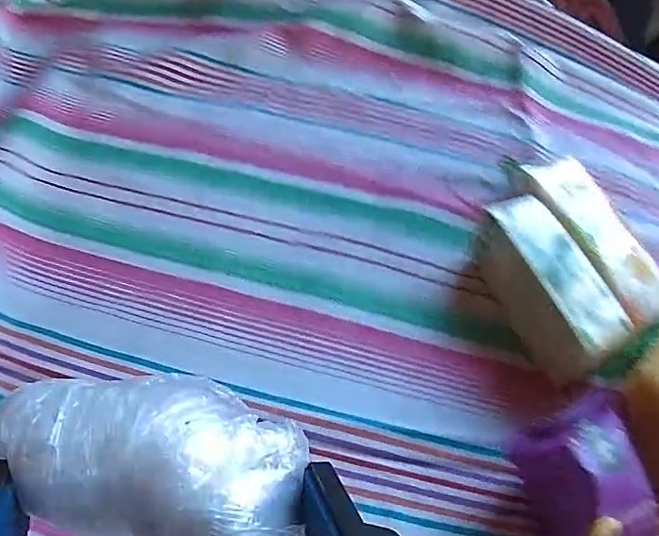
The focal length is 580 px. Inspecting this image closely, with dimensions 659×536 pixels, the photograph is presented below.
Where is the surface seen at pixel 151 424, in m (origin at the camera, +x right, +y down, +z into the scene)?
(-0.032, 0.029, 0.100)

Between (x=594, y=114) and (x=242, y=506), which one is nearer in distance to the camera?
(x=242, y=506)

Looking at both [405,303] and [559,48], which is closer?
[405,303]

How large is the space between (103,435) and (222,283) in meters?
0.126

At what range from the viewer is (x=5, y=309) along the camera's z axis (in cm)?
19.5

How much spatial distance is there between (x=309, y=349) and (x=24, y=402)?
12.1 cm

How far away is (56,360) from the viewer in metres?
0.188

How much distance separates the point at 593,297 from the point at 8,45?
0.345 m

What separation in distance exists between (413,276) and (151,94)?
16.2 cm

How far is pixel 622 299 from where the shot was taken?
22.5 cm

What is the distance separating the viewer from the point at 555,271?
21.7 centimetres

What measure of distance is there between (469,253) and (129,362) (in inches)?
5.87

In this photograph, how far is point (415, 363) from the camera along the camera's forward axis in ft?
0.706

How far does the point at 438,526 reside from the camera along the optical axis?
17.9 centimetres

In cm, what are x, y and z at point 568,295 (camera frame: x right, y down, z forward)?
(9.4, 0.9, 21.0)

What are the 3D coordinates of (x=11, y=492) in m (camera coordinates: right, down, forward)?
(-0.059, 0.043, 0.093)

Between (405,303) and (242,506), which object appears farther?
(405,303)

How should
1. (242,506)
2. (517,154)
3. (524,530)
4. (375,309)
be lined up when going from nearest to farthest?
(242,506) → (524,530) → (375,309) → (517,154)

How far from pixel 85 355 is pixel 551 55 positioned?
0.336 meters

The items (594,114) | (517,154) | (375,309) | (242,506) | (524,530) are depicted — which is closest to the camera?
(242,506)

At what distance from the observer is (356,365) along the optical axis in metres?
0.210

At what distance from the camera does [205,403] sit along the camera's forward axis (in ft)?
0.356

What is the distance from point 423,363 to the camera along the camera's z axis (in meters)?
0.216
